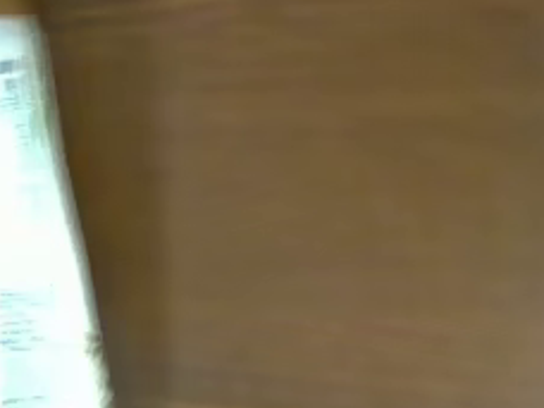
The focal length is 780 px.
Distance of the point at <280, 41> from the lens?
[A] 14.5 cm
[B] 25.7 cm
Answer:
[B]
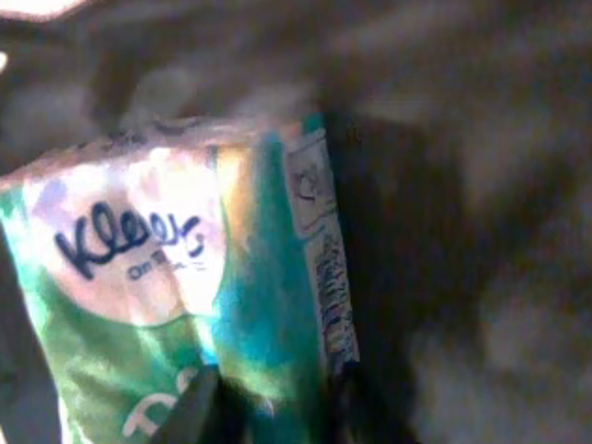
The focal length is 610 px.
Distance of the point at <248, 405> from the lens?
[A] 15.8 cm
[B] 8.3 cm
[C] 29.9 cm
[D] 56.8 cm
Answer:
[B]
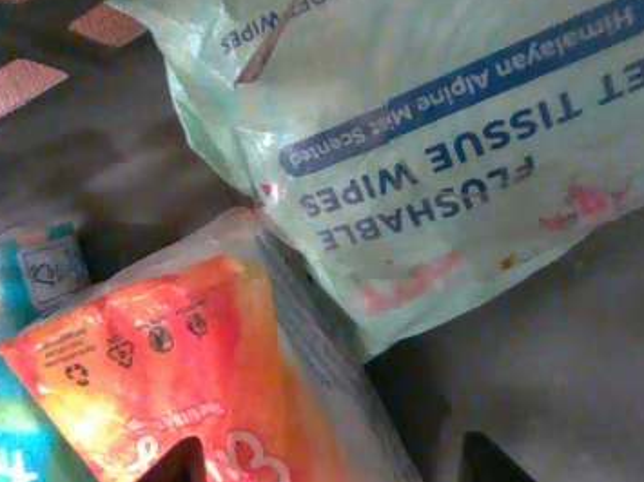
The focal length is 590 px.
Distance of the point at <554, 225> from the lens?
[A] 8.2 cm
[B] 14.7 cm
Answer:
[A]
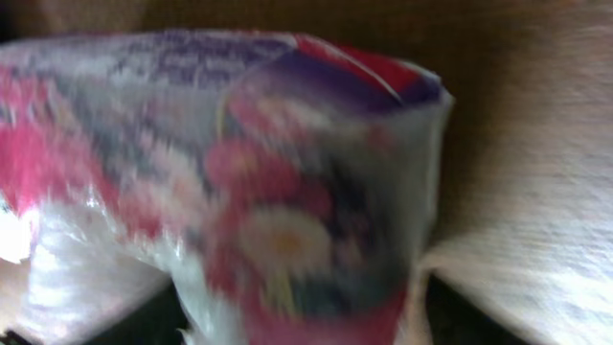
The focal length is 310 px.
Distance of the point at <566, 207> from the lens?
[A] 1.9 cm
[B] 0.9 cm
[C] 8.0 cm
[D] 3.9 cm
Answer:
[C]
